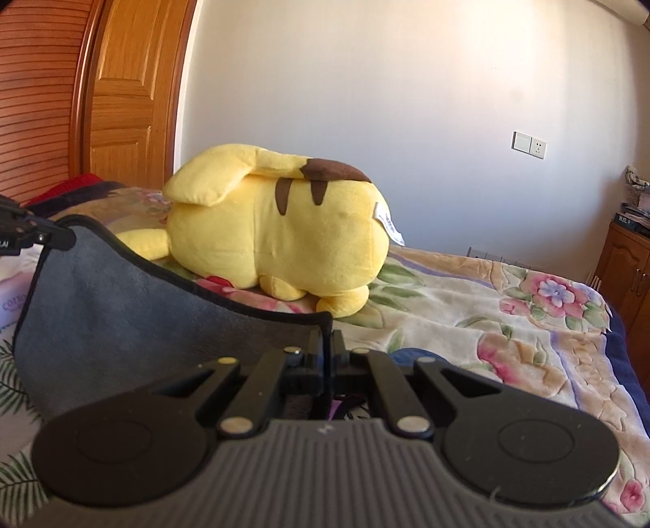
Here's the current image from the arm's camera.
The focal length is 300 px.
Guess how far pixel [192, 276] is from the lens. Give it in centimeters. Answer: I'd estimate 45.2 centimeters.
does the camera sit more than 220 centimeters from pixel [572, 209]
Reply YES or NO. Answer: NO.
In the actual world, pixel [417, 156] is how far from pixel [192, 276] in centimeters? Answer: That's roughly 112.7 centimeters.
